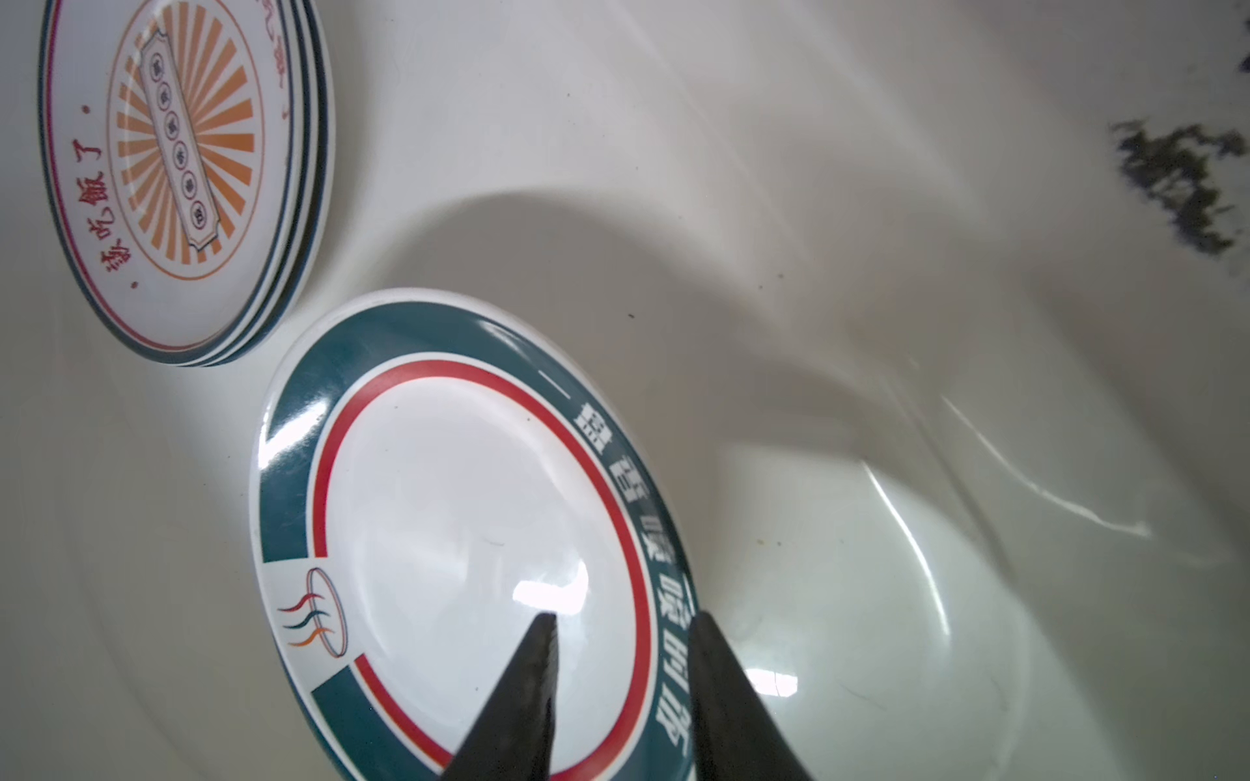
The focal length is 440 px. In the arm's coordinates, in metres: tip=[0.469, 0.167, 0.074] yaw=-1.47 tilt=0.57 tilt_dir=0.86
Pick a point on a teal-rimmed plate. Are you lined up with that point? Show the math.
Teal-rimmed plate: pixel (459, 528)
Going straight down, the gripper lands at: (655, 581)
Error right in the image ~ -0.076 m
Error up in the image ~ 0.000 m
Image right, in the arm's axes = (cos(yaw), sin(yaw)) = (cos(-1.47), sin(-1.47)) = (0.101, -0.995)
Image up, in the arm's axes = (-sin(yaw), cos(yaw)) = (0.995, 0.101)
Move = error right * image right + error up * image up = -0.076 * (0.101, -0.995) + 0.000 * (0.995, 0.101) = (-0.008, 0.076) m
New position = tip + move = (0.469, 0.167) + (-0.008, 0.076) = (0.461, 0.243) m
Distance to move = sqrt((-0.008)**2 + 0.076**2) = 0.076 m
Lined up (within 0.02 m)? 0.076 >= 0.02, so no
